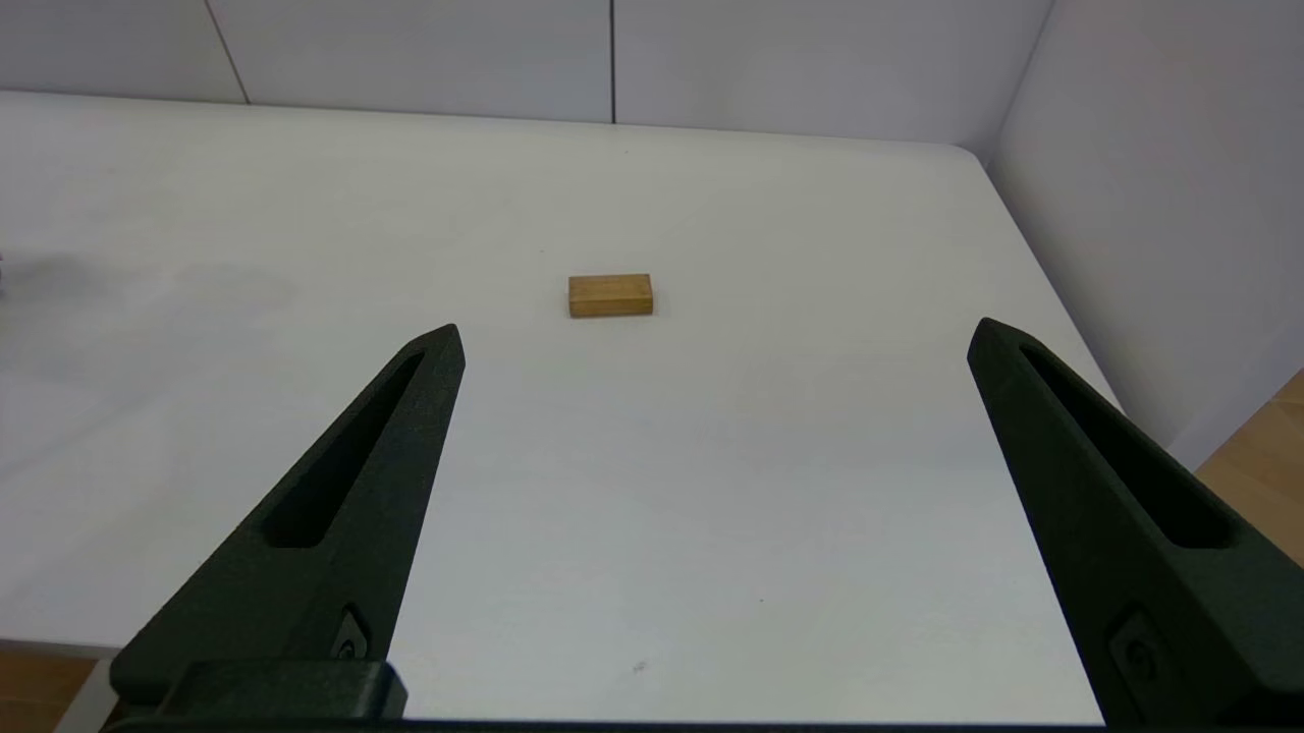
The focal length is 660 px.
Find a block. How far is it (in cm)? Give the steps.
Position in the image: (604, 293)
Edge pixels: (568, 297), (651, 293)
Apparent span = sqrt((651 - 568)^2 + (297 - 293)^2) = 83 px
True span ≈ 5.6 cm
Distance from the camera = focal length * true span / apparent span = 660 * 5.6 / 83 = 44.5 cm
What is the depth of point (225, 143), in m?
0.640
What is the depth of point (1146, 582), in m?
0.075
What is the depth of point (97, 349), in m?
0.426
